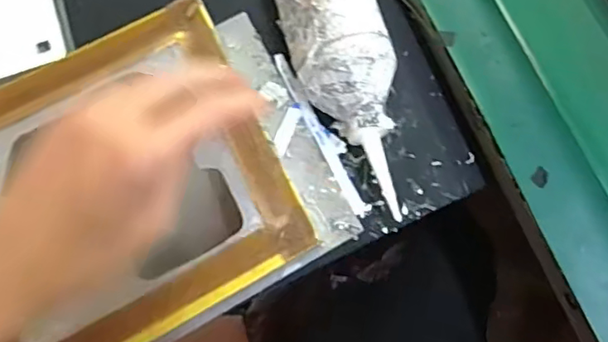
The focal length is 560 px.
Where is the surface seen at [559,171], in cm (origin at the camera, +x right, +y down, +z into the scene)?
(18.5, 0.1, 38.3)

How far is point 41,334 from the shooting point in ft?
1.243

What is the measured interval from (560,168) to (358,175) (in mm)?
150

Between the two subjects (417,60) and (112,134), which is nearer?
(112,134)

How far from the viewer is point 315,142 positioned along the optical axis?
0.434 meters

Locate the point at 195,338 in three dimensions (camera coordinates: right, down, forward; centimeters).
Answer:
(-19.1, 30.5, 114.4)

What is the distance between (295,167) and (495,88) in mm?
163

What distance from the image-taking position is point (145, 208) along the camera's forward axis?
0.292 m

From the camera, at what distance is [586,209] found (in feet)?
1.247

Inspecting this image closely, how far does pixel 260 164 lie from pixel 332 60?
0.276 feet

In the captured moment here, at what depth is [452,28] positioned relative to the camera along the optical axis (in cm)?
41.0

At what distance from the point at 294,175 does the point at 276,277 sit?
0.074m

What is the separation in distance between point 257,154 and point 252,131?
0.052ft

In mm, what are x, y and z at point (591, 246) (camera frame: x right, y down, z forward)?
(203, 54, 376)

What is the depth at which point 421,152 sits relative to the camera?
42.0 cm

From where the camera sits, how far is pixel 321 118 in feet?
1.441

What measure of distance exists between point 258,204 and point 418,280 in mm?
278

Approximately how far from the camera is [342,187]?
16.77 inches

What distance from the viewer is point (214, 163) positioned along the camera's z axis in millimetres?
381
